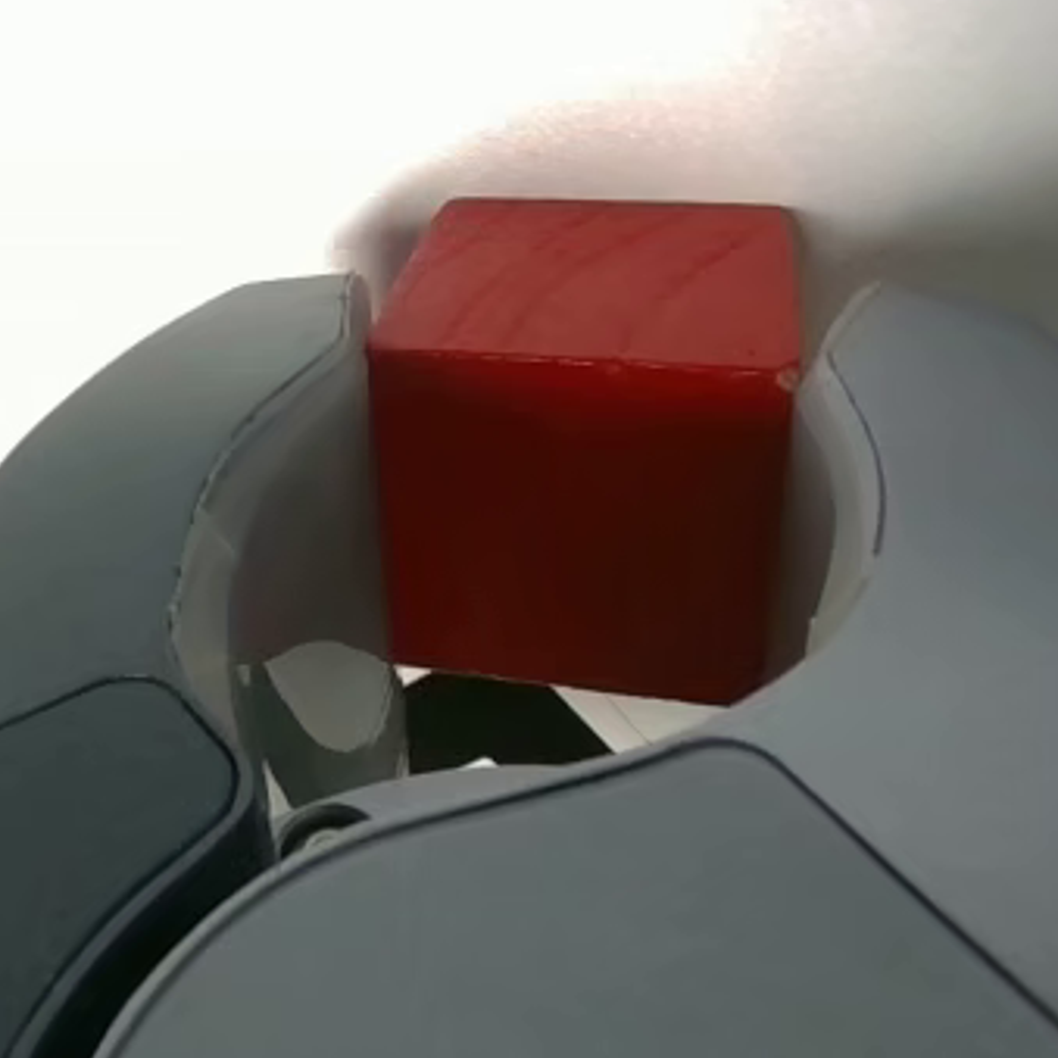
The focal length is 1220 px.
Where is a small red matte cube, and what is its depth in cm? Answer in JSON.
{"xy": [578, 360], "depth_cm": 10.9}
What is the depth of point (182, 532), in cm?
8.6
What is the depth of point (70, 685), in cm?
7.5
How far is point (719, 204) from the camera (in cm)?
14.0
